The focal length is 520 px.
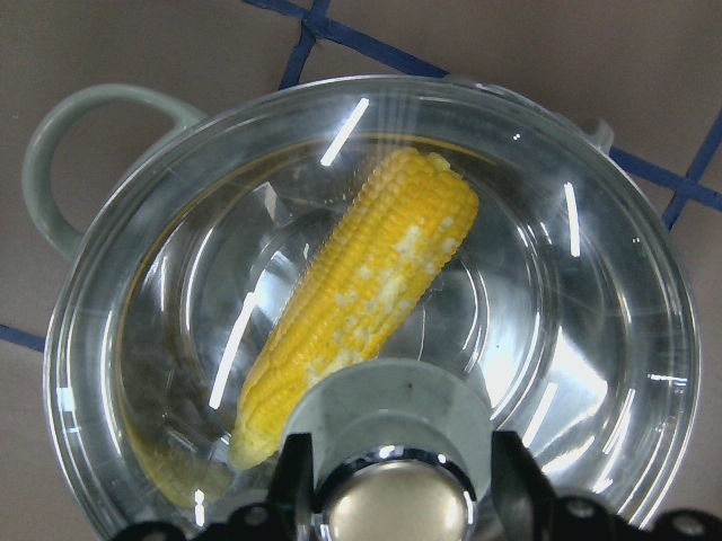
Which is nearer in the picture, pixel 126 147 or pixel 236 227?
pixel 236 227

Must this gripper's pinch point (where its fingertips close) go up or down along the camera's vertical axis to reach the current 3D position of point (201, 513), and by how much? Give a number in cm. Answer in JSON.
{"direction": "down", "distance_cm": 5.1}

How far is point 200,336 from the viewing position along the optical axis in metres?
0.262

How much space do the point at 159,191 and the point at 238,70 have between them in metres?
0.135

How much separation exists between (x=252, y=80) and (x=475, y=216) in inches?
5.68

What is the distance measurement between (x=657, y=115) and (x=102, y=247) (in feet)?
0.984

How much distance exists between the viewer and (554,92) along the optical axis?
29.8cm

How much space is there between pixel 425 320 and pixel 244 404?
0.360 ft

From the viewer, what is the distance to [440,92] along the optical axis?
0.174 m

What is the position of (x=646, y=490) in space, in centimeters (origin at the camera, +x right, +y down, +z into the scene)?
(11.5, 8.9, 21.1)

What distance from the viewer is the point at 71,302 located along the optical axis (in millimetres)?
185

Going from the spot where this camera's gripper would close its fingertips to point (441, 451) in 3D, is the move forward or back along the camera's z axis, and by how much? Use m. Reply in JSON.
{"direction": "back", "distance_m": 0.023}

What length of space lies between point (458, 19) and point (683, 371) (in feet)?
0.682

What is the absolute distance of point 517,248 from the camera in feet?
0.837

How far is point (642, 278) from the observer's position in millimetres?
199

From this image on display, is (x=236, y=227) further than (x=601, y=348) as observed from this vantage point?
Yes

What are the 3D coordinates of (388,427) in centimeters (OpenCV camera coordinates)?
(0.7, 4.3, 14.4)

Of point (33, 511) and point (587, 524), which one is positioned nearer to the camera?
point (587, 524)

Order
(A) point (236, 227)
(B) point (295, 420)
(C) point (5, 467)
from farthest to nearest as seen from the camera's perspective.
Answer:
(C) point (5, 467)
(A) point (236, 227)
(B) point (295, 420)

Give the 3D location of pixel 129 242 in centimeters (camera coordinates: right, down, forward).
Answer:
(-8.3, -1.0, 18.6)

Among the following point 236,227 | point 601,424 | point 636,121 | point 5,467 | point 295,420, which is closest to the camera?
point 295,420

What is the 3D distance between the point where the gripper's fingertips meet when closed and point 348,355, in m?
0.078

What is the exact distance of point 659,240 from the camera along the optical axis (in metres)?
0.190

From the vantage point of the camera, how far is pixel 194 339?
0.851ft

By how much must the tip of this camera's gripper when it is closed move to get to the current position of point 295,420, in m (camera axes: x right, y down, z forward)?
(-0.033, -0.012, 0.000)

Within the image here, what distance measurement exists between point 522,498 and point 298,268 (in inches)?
7.10

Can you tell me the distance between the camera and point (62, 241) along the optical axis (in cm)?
18.9
